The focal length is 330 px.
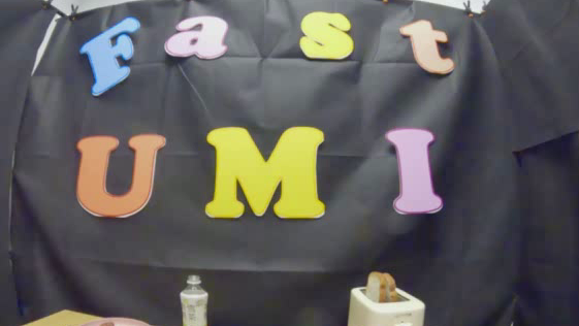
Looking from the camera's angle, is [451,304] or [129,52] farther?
[129,52]

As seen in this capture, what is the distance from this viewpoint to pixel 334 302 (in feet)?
2.87

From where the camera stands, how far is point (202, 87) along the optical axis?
1044 millimetres

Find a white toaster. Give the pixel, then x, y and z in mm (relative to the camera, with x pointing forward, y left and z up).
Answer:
(385, 314), at (549, -187, -321)

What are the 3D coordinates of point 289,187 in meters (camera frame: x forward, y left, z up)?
(0.972, 0.000, -0.081)

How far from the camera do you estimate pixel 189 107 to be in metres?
1.02

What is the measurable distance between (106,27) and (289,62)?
0.78 metres

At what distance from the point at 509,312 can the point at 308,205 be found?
84.0 centimetres

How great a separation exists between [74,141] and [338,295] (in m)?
1.04

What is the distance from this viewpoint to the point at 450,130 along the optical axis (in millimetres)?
1021

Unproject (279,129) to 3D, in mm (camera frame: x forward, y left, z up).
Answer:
(1017, 31, 119)

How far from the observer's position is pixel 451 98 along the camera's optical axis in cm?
104.8

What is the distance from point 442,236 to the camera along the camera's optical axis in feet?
3.09

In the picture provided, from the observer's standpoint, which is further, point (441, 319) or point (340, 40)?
point (340, 40)

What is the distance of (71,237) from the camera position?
0.88m

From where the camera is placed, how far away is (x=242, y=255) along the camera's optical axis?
35.70 inches

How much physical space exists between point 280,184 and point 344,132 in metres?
0.27
